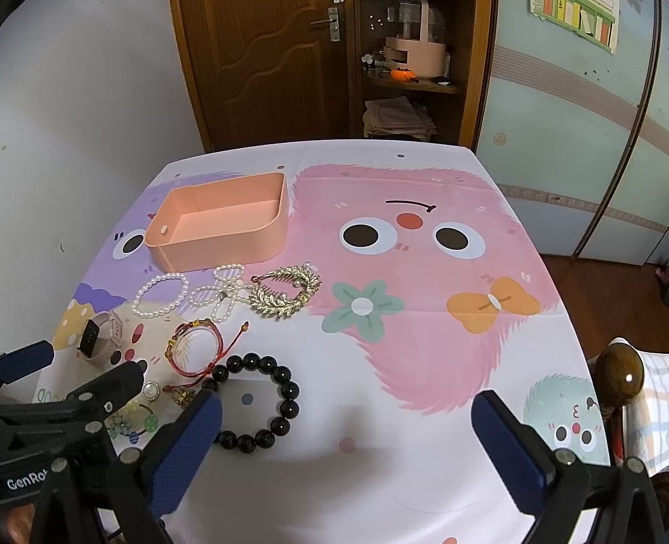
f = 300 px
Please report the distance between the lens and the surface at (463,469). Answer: Around 16.7 centimetres.
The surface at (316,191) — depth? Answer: Around 41.9 centimetres.
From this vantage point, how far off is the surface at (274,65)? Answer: Around 121.5 centimetres.
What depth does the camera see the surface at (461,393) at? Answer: Around 21.0 centimetres.
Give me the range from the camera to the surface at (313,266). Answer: Around 31.6 centimetres.
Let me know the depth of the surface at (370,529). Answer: Around 14.5 centimetres.
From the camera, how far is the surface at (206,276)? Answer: Around 31.8 centimetres.
